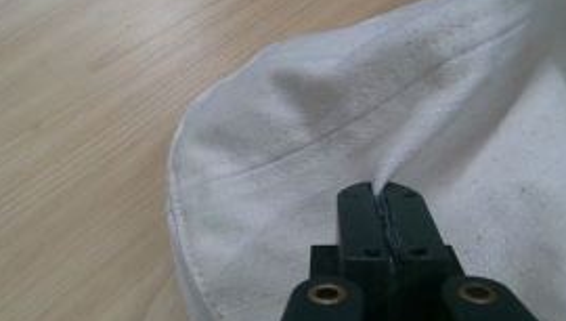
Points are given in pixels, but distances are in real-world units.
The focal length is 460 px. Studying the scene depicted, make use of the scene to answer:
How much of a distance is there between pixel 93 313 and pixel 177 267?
29 millimetres

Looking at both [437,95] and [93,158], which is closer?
[437,95]

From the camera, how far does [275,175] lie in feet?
0.497

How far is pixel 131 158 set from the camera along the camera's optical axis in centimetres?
18.2

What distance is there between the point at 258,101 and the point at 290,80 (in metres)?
0.017

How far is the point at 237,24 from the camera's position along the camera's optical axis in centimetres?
22.6

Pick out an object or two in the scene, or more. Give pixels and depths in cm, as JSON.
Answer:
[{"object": "cloth", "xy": [514, 101], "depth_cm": 14.7}]

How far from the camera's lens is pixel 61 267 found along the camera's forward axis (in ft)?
0.513

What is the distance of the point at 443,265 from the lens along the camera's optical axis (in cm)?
7.6

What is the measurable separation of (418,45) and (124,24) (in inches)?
6.14

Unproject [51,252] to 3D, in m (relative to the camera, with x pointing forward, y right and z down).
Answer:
(0.160, -0.078, 0.031)

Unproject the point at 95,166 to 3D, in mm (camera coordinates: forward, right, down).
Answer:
(180, -70, 3)

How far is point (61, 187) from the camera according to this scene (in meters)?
0.175

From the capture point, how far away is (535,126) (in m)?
0.139

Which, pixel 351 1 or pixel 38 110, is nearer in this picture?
pixel 38 110

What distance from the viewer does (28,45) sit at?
22.2 centimetres

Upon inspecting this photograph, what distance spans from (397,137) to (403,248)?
5.5cm

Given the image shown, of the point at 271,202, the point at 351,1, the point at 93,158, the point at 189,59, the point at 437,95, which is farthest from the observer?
the point at 351,1
